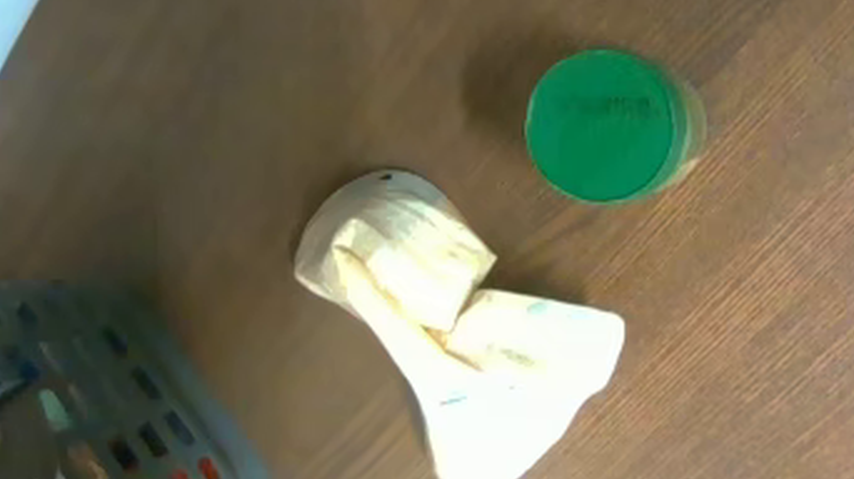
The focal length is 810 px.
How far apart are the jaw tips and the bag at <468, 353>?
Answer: 31.3cm
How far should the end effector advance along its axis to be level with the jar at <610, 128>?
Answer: 24.2cm
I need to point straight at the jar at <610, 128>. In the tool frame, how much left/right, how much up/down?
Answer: Right: 5.4cm, down: 7.2cm
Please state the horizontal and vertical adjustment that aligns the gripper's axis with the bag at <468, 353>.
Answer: Left: 0.7cm, down: 19.5cm
